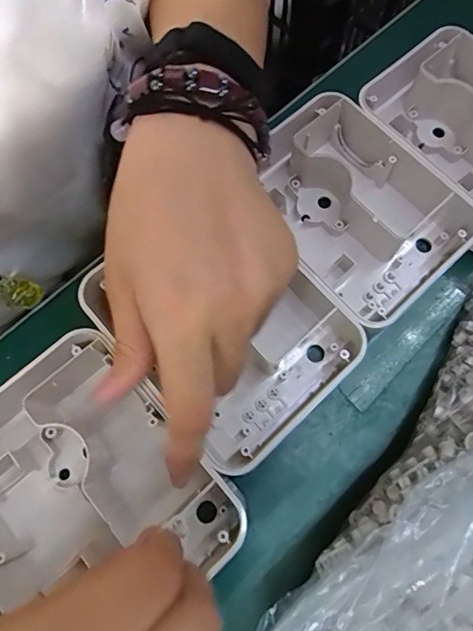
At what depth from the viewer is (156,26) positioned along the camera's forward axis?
0.842 feet

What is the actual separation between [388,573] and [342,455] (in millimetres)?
92

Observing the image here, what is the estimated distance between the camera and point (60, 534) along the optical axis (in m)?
0.247

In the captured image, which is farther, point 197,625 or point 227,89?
point 227,89

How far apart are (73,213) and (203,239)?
0.114 meters

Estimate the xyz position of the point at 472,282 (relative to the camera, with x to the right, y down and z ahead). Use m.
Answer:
(0.149, -0.021, 0.276)

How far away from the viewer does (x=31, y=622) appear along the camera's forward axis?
0.126m

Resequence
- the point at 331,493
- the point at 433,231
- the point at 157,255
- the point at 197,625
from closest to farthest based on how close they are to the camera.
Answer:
1. the point at 197,625
2. the point at 157,255
3. the point at 331,493
4. the point at 433,231

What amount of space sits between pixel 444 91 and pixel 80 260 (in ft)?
0.835

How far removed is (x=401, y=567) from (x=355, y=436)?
0.322 feet

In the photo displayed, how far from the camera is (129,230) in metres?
0.174

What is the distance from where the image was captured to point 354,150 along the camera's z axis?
28.6cm

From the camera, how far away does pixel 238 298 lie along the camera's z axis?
17.1 centimetres

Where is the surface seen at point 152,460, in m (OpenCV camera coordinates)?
(-0.043, 0.076, 0.254)

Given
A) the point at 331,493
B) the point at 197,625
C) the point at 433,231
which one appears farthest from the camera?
the point at 433,231

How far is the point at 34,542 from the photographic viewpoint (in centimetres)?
24.6

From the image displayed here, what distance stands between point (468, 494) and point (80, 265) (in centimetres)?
24.7

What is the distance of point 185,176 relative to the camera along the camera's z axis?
17.2 centimetres

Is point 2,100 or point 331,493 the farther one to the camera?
point 331,493

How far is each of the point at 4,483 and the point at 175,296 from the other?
159 millimetres

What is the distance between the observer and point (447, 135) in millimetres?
290

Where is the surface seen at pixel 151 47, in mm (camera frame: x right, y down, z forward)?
(-52, -163, 269)
